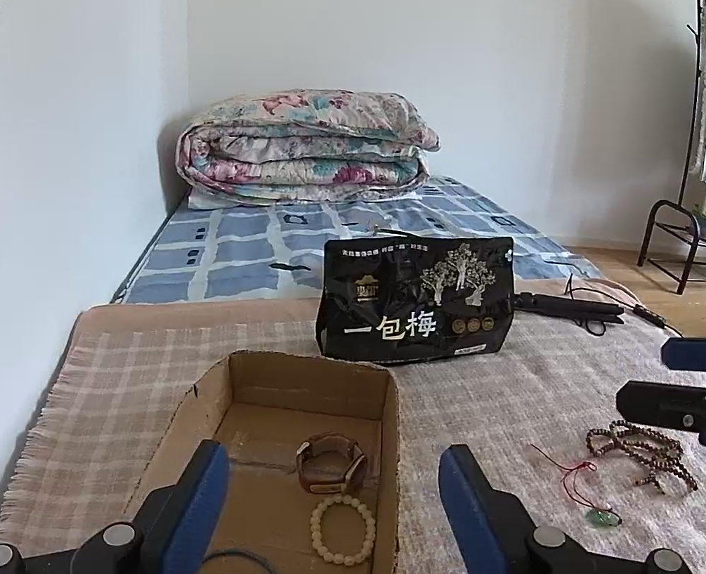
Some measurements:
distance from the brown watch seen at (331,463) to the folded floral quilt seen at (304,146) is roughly 982 mm
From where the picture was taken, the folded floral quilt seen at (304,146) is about 1159 mm away.
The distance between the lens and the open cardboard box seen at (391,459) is 313 mm.
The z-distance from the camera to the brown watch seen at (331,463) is 350 mm.
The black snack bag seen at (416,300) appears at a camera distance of 486 mm.
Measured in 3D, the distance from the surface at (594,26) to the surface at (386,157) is 1422 mm.
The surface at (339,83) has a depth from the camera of 1523 mm.
